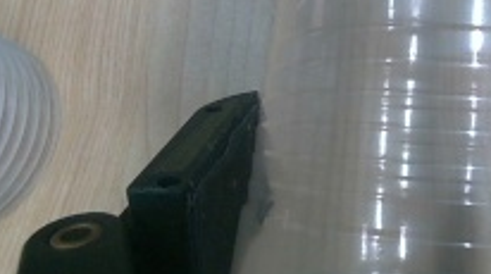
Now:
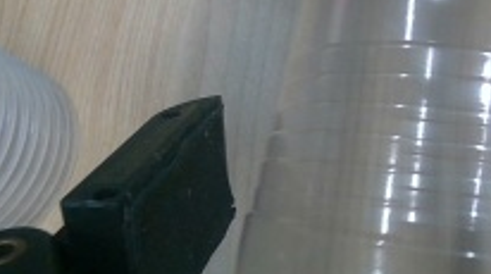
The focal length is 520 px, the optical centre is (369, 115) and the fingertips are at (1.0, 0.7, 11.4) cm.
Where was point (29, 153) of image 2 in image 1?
[7, 129]
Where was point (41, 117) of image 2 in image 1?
[18, 91]
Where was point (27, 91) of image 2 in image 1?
[2, 64]
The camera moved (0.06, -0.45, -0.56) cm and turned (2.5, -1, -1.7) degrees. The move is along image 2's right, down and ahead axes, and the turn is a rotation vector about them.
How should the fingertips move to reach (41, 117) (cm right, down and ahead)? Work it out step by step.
Match in image 1: (18, 91)
Lens distortion: small, but the shift is too small to rely on once the turn is undone
Depth ≈ 16.9 cm
Right of the camera = (x - centre x) · depth / focal length = (41 - 369) · 16.9 / 520 = -10.7 cm
Down from the camera = (y - centre y) · depth / focal length = (117 - 115) · 16.9 / 520 = 0.1 cm
From the fingertips = (right, down, depth) - fingertips = (-10.7, 0.1, 16.9) - (1.0, 0.7, 11.4) = (-11.7, -0.6, 5.5) cm
Is that point where the fingertips would close? no
